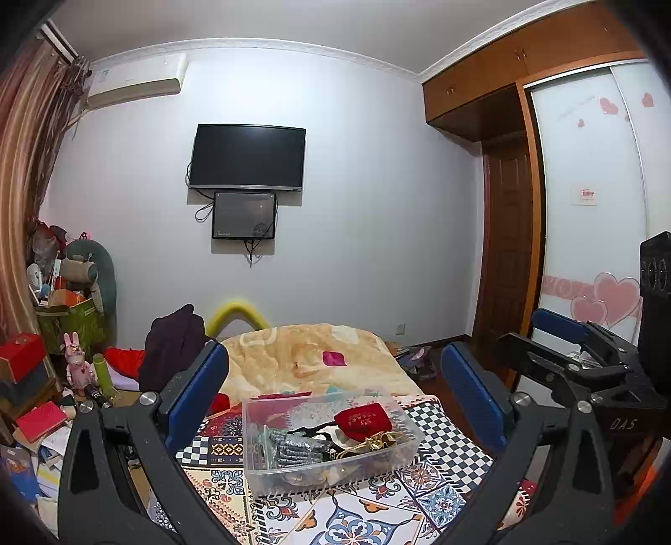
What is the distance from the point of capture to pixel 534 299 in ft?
3.621

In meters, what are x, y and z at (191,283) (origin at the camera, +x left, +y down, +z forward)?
(0.937, 0.082, 1.477)

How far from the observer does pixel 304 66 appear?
4.927ft

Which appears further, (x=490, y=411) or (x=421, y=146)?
(x=421, y=146)

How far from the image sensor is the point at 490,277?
6.902 ft

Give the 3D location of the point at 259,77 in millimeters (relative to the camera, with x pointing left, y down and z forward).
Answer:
(555, -1390, 1417)

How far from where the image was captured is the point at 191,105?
1.295m

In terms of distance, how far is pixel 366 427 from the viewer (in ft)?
1.011

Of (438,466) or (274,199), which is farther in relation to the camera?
(274,199)

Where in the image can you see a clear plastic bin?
(269,470)

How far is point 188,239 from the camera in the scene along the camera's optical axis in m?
1.439

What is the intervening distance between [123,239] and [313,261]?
1345 millimetres

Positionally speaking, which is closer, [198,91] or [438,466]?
[438,466]

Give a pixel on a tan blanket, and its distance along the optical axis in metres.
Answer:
(310, 356), 0.890 metres

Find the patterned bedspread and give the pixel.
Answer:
(357, 516)

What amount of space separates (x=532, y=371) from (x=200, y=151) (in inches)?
68.51

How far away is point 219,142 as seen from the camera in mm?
1354

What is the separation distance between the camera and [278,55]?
1.421m

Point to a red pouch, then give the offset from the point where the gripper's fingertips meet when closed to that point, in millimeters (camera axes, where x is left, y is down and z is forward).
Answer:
(363,421), offset (-38, 178, 186)

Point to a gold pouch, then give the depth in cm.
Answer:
(378, 440), 28.7 cm

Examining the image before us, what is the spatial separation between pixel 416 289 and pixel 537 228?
3.739 feet

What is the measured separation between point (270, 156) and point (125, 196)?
3.402 feet
